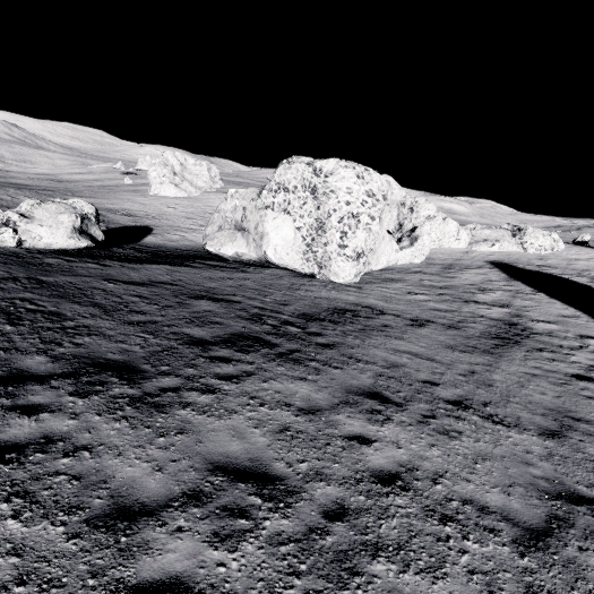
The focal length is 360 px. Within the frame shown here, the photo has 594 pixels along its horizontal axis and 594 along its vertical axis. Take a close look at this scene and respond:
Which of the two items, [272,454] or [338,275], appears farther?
[338,275]

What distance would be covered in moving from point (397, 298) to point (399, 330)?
6.23 m

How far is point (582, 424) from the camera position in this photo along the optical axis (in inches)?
369

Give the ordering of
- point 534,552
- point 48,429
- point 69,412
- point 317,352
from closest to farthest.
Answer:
point 534,552 < point 48,429 < point 69,412 < point 317,352

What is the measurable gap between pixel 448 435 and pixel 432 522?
2740 millimetres

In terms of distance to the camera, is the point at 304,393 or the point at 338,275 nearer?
the point at 304,393

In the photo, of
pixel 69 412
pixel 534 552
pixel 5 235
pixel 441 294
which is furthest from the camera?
pixel 441 294

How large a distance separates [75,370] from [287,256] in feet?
51.0

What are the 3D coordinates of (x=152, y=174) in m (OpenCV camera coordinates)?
(-24.54, -20.87, 62.00)

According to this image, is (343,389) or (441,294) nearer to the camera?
(343,389)

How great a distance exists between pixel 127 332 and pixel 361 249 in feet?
48.8

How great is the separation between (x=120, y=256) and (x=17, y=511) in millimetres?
19367

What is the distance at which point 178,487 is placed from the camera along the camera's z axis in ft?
16.9

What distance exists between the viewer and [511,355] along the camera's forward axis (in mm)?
13856

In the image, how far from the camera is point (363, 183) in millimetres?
20877

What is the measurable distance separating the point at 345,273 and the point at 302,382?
13567 millimetres

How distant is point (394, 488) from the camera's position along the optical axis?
5.88 m

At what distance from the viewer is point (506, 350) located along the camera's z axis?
1438cm

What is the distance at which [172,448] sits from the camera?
5868 mm

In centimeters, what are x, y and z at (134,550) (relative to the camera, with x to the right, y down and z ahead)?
(-184, 287, 417)

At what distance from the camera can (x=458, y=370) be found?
11519mm

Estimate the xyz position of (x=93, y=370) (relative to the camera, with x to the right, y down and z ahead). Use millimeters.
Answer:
(-4277, 1541, 7739)

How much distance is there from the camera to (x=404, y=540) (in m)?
4.94
